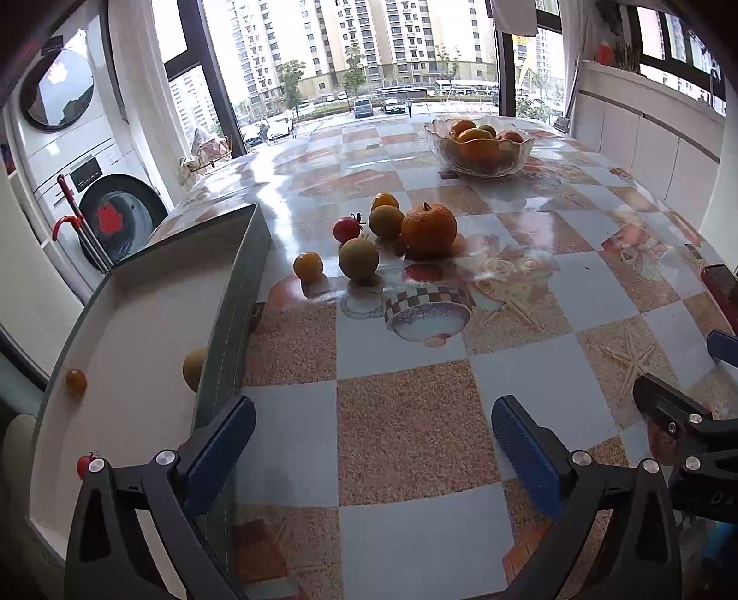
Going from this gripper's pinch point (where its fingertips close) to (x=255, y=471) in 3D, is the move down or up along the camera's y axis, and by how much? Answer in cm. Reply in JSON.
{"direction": "down", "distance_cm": 3.7}

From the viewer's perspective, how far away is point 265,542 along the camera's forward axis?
0.086 meters

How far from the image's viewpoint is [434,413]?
11.9 centimetres

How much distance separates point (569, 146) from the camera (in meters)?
0.338

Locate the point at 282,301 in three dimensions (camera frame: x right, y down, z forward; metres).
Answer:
(-0.059, -0.009, 0.182)

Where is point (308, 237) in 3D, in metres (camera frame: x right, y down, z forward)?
(-0.053, -0.066, 0.230)

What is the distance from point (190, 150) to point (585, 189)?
70.29 inches

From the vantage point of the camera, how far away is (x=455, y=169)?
273 mm

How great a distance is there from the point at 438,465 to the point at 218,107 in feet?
6.298

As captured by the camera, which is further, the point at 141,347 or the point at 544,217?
the point at 544,217

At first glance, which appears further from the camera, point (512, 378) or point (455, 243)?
point (455, 243)

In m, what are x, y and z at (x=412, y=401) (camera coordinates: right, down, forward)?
(0.018, 0.039, 0.124)

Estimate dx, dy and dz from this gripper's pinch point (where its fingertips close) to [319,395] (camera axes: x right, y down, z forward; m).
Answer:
(-0.025, 0.004, 0.003)

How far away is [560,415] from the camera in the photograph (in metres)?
0.104

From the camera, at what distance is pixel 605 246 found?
171 millimetres

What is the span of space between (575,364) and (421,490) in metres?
0.099

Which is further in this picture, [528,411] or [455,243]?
[455,243]

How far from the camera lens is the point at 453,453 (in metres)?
0.105

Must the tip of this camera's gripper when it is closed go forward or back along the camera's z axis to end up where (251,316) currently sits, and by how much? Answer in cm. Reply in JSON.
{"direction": "forward", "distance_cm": 4.4}

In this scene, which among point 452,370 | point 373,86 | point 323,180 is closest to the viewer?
point 452,370

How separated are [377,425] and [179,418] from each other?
0.112 m

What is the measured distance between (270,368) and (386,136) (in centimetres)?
44.2

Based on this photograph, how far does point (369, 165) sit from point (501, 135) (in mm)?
169

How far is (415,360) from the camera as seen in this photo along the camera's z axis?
0.138m

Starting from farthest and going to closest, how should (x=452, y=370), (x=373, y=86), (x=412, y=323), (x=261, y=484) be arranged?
(x=373, y=86) > (x=412, y=323) > (x=452, y=370) > (x=261, y=484)

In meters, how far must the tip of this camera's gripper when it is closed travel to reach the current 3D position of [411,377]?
0.020

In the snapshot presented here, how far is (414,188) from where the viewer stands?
0.263 m
